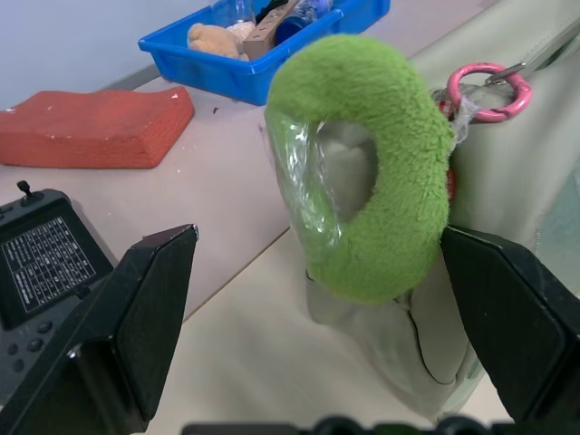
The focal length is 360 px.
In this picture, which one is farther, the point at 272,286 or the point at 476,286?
the point at 272,286

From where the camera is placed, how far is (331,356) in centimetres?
21.0

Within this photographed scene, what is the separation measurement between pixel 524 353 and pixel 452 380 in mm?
70

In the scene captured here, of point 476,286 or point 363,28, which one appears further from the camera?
point 363,28

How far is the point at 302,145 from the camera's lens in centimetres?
9.6

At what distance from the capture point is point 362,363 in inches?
8.01

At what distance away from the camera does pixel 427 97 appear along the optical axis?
0.291ft

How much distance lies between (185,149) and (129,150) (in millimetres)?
60

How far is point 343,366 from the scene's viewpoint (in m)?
0.204

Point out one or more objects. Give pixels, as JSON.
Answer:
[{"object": "small pink ring", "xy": [489, 88]}, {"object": "plush ring", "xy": [380, 180]}]

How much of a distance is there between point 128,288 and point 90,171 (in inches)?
15.48

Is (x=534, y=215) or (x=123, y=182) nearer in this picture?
(x=534, y=215)

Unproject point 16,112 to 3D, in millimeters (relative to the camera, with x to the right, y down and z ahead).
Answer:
(-333, -131, 427)

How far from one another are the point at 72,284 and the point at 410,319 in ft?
0.810

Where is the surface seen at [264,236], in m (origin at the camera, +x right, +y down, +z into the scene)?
(-0.021, 0.013, 0.287)

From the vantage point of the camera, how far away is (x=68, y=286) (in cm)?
25.9

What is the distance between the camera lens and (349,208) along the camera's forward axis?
0.103 metres

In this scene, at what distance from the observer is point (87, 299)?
0.065 m
